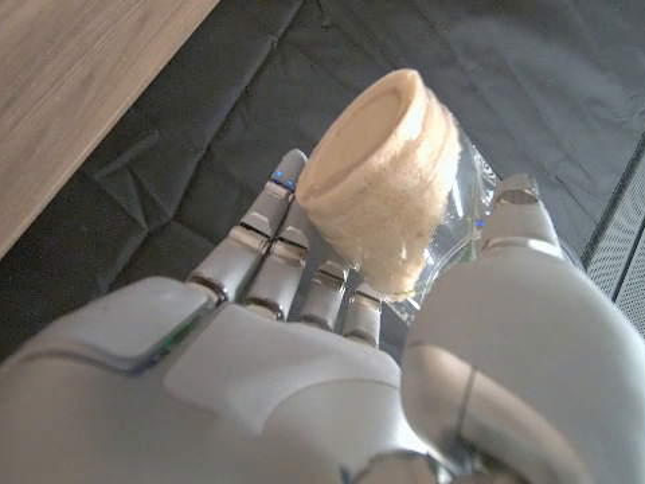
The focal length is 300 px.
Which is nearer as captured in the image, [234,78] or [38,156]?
[38,156]

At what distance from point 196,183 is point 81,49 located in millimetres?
178

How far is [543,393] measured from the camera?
0.041m

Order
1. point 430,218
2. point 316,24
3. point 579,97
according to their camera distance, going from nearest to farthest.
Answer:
point 430,218 → point 316,24 → point 579,97

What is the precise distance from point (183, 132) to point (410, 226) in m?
0.421

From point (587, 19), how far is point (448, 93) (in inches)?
16.15

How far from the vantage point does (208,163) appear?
1.448 ft

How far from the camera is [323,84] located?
0.477m

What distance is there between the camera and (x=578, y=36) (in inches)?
24.23

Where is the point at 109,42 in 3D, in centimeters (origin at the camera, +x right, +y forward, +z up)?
(-19.9, 30.6, 17.3)

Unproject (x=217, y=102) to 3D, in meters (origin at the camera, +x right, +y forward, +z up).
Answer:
(-0.146, 0.441, 0.180)

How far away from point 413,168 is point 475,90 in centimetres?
58.8

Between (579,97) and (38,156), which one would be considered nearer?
(38,156)

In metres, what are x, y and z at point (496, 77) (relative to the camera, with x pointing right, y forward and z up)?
(0.341, 0.565, 0.297)

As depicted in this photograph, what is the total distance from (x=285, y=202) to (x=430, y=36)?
55.2 cm

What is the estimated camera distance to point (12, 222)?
34.7 cm

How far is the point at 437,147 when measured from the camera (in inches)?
3.59

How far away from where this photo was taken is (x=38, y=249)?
0.398m

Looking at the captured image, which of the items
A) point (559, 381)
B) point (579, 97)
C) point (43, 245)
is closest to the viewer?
point (559, 381)

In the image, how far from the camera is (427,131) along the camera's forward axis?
9.0 cm

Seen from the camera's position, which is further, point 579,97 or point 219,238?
point 579,97

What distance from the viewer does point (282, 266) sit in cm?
11.0

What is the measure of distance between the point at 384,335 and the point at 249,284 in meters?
0.463
